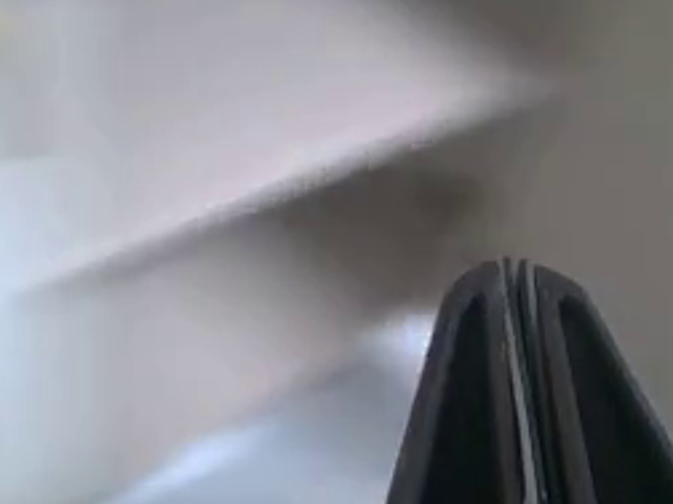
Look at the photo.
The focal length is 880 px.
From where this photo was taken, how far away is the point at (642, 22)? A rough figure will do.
0.56m

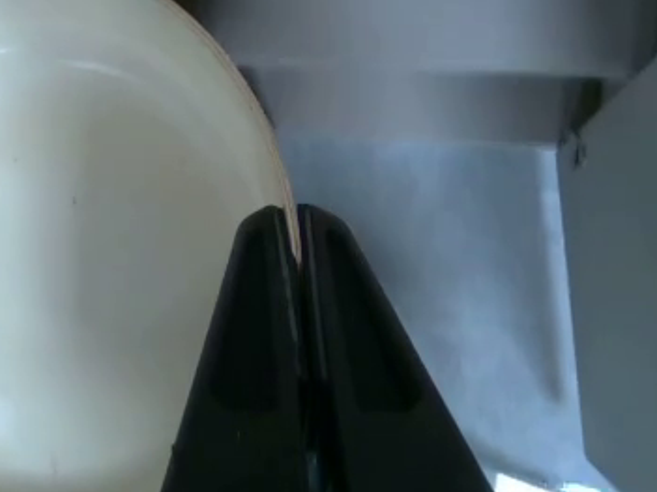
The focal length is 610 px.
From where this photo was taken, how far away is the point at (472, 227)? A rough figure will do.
0.91m

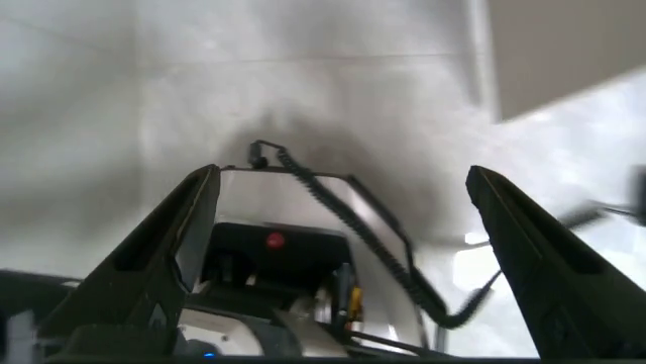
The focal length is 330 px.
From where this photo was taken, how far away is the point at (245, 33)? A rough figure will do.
0.83m

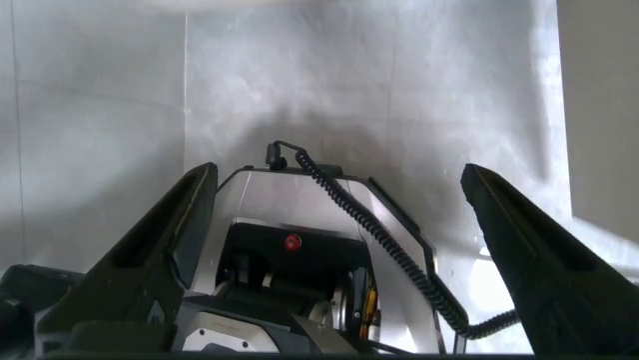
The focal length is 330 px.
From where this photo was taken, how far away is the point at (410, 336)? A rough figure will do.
0.51m

